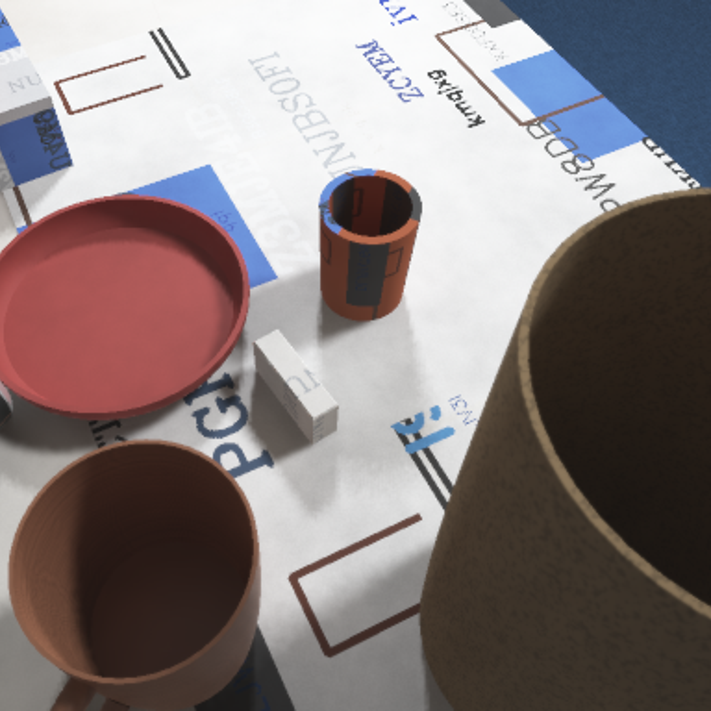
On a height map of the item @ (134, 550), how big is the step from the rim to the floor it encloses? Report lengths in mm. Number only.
88
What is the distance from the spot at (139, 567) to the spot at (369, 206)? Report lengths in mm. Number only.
211
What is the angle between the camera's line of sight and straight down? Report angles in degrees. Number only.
33
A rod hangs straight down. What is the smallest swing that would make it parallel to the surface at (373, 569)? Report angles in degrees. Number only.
90
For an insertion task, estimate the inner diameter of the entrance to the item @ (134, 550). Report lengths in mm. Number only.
79
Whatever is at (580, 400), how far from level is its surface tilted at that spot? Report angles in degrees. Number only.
89
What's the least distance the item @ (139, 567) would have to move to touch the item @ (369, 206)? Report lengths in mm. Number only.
135
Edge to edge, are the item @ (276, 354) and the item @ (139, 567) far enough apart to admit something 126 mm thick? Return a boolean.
false
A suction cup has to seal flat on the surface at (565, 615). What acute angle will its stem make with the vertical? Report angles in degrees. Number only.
90
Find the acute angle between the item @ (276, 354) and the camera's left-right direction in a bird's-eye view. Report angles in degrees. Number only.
54
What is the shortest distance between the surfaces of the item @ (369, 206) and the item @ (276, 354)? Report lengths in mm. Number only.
41
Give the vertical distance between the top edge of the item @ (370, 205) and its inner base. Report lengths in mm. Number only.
61
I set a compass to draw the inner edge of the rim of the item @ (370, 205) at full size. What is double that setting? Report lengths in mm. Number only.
41
